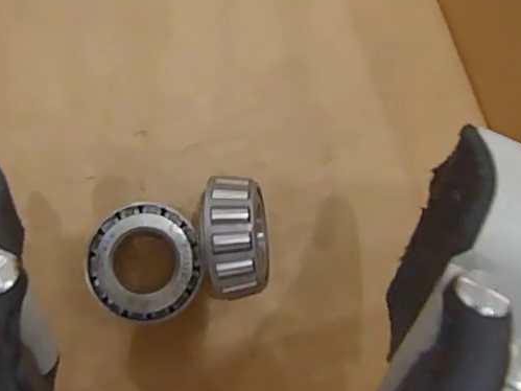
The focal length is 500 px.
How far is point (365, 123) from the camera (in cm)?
18.1
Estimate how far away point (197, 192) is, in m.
0.17
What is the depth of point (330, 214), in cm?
17.4
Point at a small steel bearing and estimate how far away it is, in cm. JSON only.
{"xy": [145, 217], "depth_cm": 15.9}
